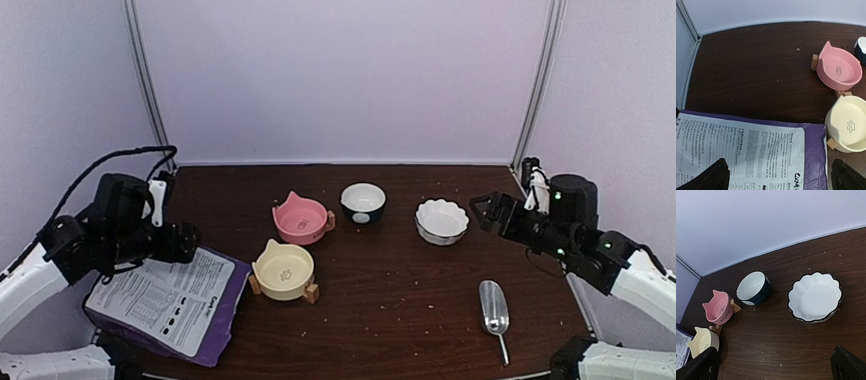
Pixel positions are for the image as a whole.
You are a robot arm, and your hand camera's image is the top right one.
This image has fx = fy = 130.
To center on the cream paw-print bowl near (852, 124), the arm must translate right.
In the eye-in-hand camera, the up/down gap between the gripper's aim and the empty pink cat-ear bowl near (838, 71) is 1.5 cm up.
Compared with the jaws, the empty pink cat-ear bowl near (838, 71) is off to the right.
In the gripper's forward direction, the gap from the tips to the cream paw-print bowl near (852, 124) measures 16.5 cm.
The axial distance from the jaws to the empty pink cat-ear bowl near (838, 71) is 28.0 cm.
